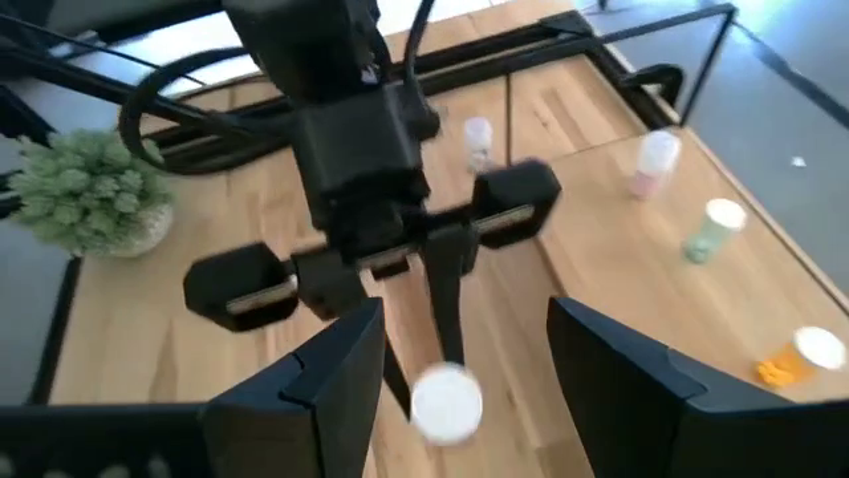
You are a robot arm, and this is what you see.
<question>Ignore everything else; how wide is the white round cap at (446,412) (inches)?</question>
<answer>around 1.0 in</answer>
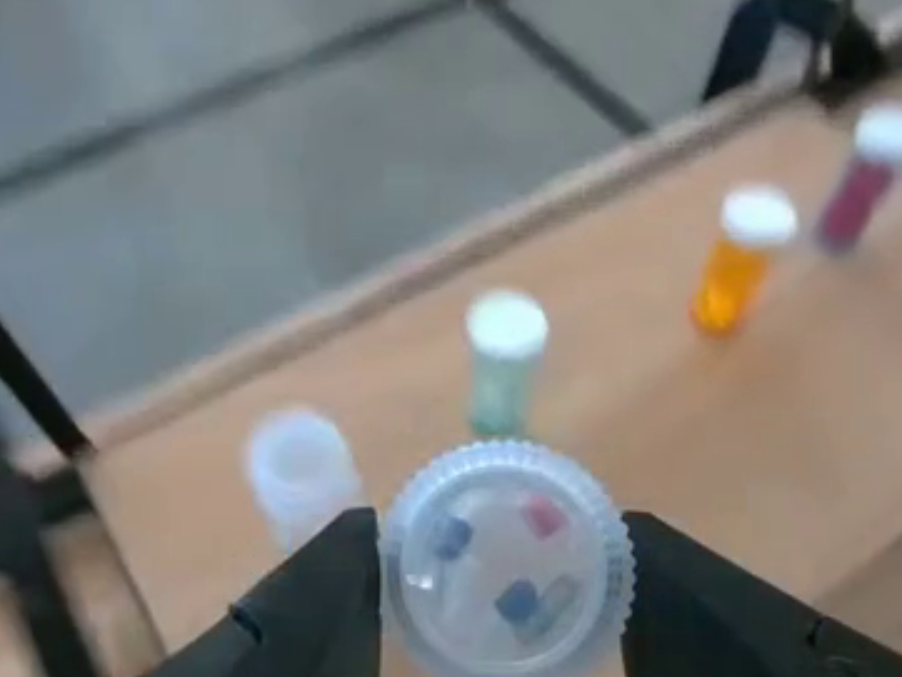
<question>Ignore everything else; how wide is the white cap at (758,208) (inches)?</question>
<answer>around 1.0 in</answer>
